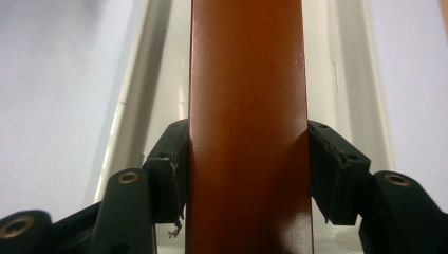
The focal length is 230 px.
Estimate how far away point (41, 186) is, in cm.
15.7
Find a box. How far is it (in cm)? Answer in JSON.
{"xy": [245, 106], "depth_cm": 8.1}
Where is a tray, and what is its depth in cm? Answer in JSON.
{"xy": [346, 79], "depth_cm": 22.7}
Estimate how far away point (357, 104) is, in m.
0.210
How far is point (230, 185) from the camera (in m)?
0.078
